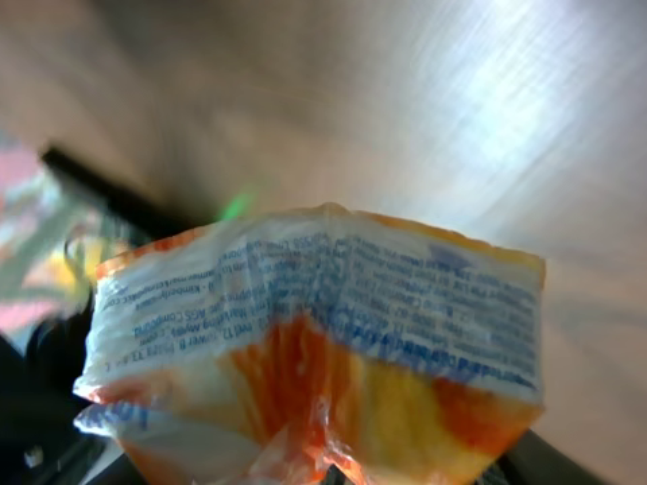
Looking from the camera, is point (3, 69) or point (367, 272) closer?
point (367, 272)

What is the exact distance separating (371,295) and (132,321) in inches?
1.49

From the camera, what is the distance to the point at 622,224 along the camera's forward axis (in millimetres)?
149

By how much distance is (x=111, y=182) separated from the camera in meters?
0.43

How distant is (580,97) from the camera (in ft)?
0.41

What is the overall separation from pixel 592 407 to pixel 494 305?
0.23 m

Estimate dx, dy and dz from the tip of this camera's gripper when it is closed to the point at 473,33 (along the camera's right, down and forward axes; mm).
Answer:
(46, -97, 35)

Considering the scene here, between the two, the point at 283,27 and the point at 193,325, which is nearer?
the point at 193,325

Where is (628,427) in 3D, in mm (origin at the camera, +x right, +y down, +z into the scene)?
(164, 100, 234)

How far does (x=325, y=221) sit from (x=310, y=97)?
131mm

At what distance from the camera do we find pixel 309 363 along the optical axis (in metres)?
0.07

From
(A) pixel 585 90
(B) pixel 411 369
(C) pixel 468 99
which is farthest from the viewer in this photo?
(C) pixel 468 99

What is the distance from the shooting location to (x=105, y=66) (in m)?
0.27

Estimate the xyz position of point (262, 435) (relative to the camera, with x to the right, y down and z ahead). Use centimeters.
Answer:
(-0.9, 2.8, 6.3)

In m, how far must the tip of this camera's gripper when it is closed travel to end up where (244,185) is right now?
0.20

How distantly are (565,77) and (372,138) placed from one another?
0.08m

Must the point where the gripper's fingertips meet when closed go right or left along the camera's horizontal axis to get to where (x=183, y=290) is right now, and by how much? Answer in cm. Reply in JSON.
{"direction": "left", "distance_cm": 2.1}

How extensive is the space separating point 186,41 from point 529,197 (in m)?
0.17

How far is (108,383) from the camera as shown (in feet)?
0.21

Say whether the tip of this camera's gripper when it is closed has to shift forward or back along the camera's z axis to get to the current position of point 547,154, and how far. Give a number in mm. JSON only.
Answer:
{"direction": "forward", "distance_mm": 51}

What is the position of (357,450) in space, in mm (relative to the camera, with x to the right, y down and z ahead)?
(5, 29, 62)

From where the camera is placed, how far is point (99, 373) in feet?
0.22

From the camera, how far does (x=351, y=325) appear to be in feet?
0.21

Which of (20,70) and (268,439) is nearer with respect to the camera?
(268,439)

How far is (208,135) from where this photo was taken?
10.27 inches

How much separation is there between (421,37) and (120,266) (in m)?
0.12

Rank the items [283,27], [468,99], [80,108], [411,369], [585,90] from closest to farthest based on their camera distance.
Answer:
1. [411,369]
2. [585,90]
3. [468,99]
4. [283,27]
5. [80,108]
